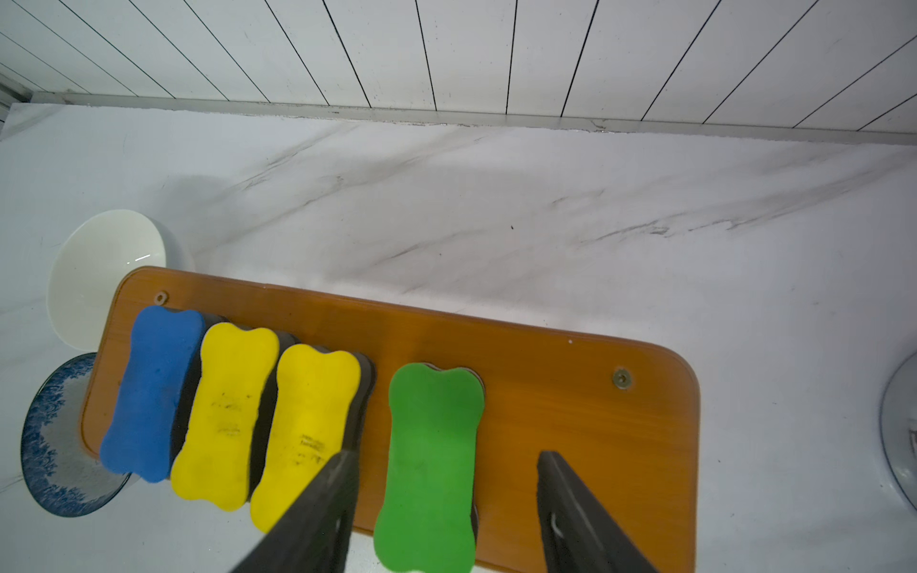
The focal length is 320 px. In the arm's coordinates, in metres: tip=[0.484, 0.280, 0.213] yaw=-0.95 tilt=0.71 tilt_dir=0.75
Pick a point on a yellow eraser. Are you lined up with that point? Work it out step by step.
Yellow eraser: at (240, 353)
Where the gripper would land, going straight down: (472, 404)
Offset right in the image ~ -0.092 m
Offset up in the image ~ 0.033 m
Image right, in the arm's axes = (cos(yaw), sin(yaw)) = (cos(-0.95), sin(-0.95)) = (0.582, -0.813)
Image up, in the arm's axes = (-sin(yaw), cos(yaw)) = (0.813, 0.582)
Move = offset right * image right + offset up * image up = -0.092 * (0.582, -0.813) + 0.033 * (0.813, 0.582) = (-0.027, 0.094) m
Target = tip + move = (0.484, 0.280) + (-0.027, 0.094) = (0.457, 0.374) m
Length of the move = sqrt((-0.027)**2 + 0.094**2) = 0.098 m
Lined up (within 0.02 m)? 0.098 >= 0.02, so no
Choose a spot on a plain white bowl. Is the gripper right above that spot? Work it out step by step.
Plain white bowl: at (116, 243)
Where the gripper would land, going straight down: (472, 404)
Offset right in the image ~ -0.332 m
Offset up in the image ~ 0.132 m
Image right, in the arm's axes = (cos(yaw), sin(yaw)) = (cos(-0.95), sin(-0.95)) = (0.582, -0.813)
Image up, in the arm's axes = (-sin(yaw), cos(yaw)) = (0.813, 0.582)
Move = offset right * image right + offset up * image up = -0.332 * (0.582, -0.813) + 0.132 * (0.813, 0.582) = (-0.086, 0.347) m
Target = tip + move = (0.484, 0.280) + (-0.086, 0.347) = (0.398, 0.627) m
Length of the move = sqrt((-0.086)**2 + 0.347**2) = 0.357 m
Lined up (within 0.02 m)? 0.357 >= 0.02, so no
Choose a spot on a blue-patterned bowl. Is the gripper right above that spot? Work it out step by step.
Blue-patterned bowl: at (71, 486)
Where the gripper would land, going straight down: (472, 404)
Offset right in the image ~ -0.339 m
Offset up in the image ~ -0.066 m
Image right, in the arm's axes = (cos(yaw), sin(yaw)) = (cos(-0.95), sin(-0.95)) = (0.582, -0.813)
Image up, in the arm's axes = (-sin(yaw), cos(yaw)) = (0.813, 0.582)
Move = offset right * image right + offset up * image up = -0.339 * (0.582, -0.813) + (-0.066) * (0.813, 0.582) = (-0.251, 0.237) m
Target = tip + move = (0.484, 0.280) + (-0.251, 0.237) = (0.233, 0.517) m
Length of the move = sqrt((-0.251)**2 + 0.237**2) = 0.345 m
Lined up (within 0.02 m)? 0.345 >= 0.02, so no
